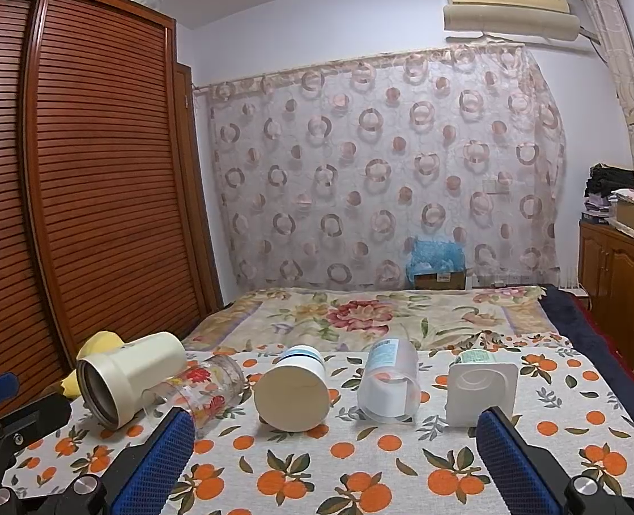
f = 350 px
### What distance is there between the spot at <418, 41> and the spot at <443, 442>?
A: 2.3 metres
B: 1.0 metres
A

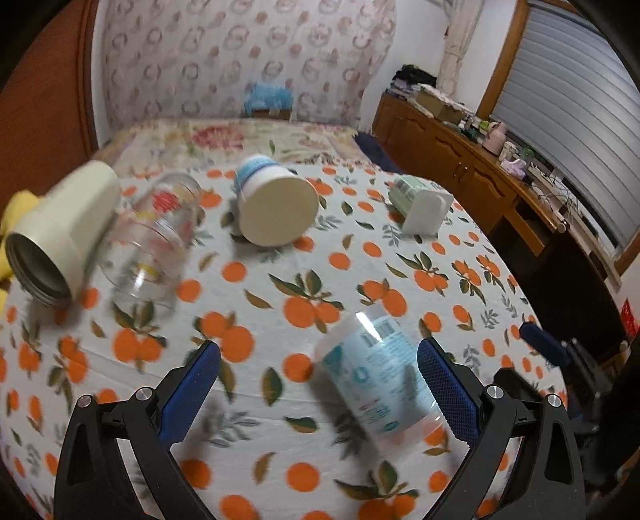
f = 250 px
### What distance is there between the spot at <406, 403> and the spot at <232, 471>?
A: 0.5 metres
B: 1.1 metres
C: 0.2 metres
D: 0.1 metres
D

